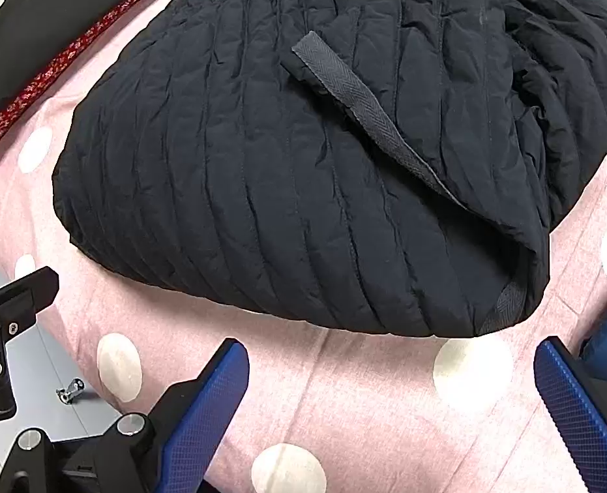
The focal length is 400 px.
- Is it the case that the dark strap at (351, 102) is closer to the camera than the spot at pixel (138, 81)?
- Yes
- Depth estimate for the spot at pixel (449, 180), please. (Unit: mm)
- 168 mm
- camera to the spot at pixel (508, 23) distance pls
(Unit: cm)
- 19.0 cm
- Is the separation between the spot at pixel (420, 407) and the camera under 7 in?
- No
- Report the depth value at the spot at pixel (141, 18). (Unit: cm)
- 49.8 cm
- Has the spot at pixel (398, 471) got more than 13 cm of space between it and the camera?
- Yes
